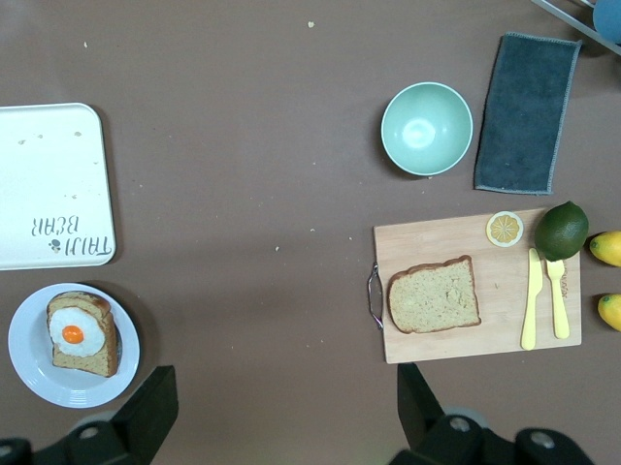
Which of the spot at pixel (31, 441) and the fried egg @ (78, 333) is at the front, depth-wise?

The fried egg @ (78, 333)

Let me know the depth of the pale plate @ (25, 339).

63.0 centimetres

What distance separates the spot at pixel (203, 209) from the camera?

61.9 centimetres

